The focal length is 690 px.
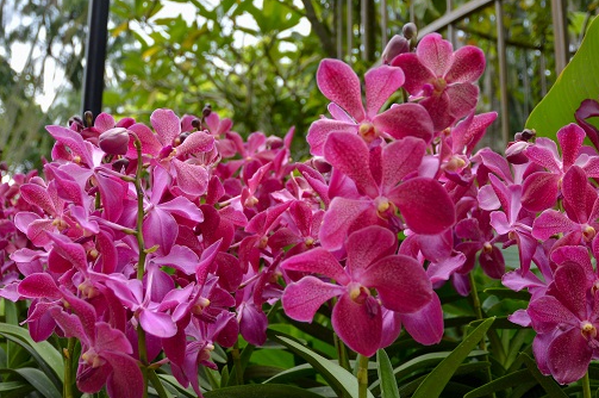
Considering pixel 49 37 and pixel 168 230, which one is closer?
pixel 168 230

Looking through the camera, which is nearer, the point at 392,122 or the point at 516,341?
the point at 392,122

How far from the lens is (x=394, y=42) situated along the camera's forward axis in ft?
1.65

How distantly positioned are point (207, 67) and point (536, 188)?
2275 millimetres

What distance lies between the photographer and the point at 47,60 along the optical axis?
1909cm

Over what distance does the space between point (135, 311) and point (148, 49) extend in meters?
2.11

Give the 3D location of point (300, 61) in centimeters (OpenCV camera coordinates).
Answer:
(0, -54, 269)

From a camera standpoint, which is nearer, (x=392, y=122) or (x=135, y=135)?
(x=392, y=122)

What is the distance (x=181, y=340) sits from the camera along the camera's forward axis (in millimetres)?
516

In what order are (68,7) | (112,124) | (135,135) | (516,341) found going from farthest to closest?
(68,7) > (516,341) > (112,124) > (135,135)

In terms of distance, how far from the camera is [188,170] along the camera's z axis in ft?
1.86

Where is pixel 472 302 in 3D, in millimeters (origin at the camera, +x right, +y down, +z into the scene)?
(253, 151, 1024)

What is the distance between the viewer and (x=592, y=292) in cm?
54

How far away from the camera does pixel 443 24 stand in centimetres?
178

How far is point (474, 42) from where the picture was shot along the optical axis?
2715mm

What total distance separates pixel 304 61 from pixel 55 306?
2263 mm

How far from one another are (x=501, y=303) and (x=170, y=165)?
63 cm

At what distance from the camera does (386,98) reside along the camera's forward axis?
1.56 feet

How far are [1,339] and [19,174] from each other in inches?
15.1

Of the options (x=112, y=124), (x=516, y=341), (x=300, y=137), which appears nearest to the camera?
(x=112, y=124)

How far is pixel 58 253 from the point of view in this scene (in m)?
0.52

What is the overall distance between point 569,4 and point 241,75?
146cm

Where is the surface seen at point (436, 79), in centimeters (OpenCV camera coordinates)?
(10, -8, 49)
